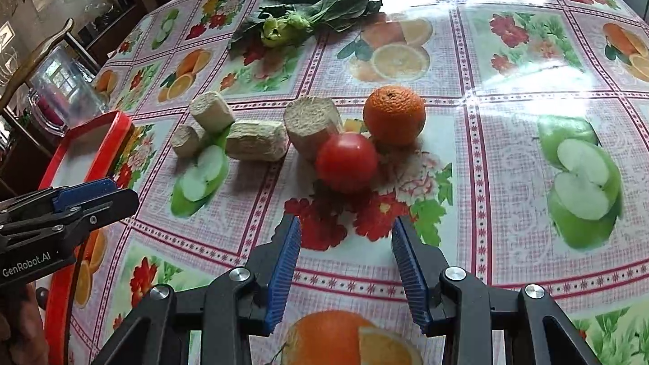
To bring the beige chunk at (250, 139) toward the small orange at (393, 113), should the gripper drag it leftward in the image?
No.
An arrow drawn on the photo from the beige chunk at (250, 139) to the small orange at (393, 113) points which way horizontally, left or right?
Right.
